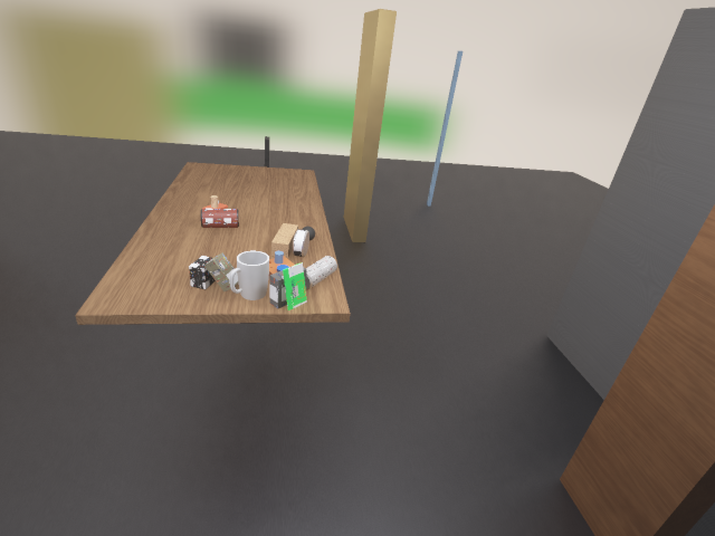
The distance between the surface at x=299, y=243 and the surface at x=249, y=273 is 265 millimetres.
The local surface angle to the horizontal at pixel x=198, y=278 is 90°.
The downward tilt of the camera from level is 29°.
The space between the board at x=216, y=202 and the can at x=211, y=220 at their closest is 93 millimetres.
